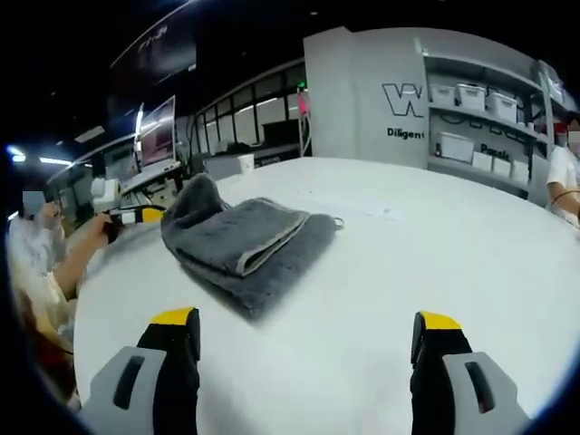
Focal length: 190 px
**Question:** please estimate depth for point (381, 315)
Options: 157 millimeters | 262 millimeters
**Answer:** 157 millimeters

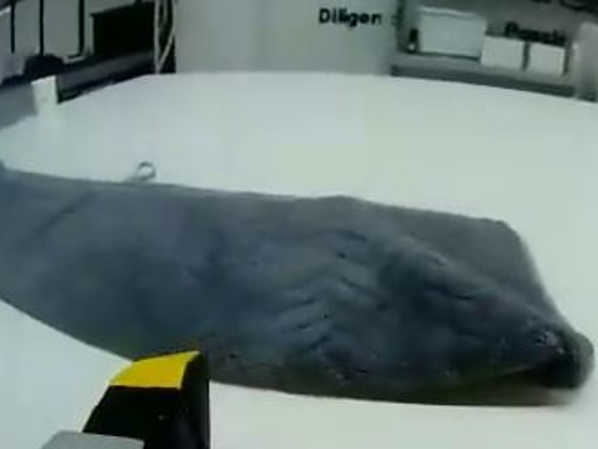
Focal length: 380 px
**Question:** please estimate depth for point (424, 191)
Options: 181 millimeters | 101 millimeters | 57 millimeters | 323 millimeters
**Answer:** 323 millimeters

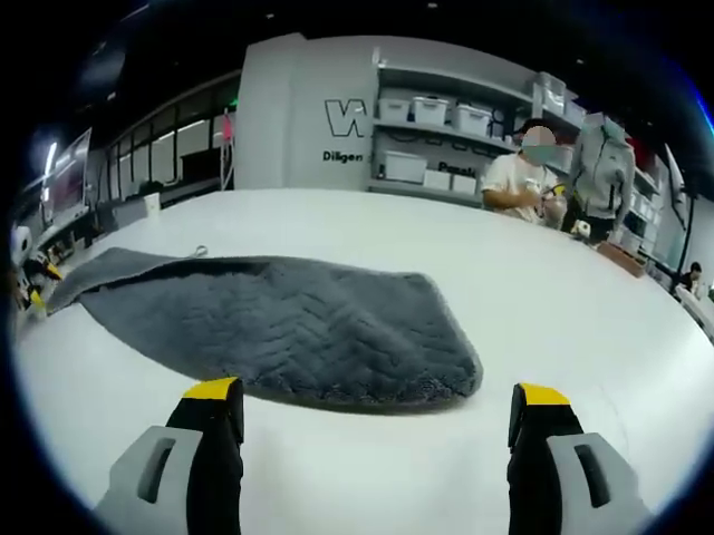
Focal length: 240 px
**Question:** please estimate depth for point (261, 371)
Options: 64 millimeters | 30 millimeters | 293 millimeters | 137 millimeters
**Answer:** 137 millimeters

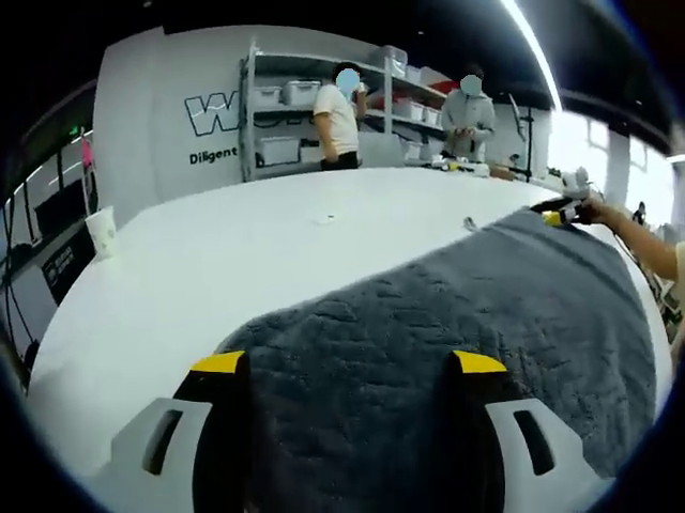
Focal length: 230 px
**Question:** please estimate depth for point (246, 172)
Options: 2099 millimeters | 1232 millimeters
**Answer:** 2099 millimeters

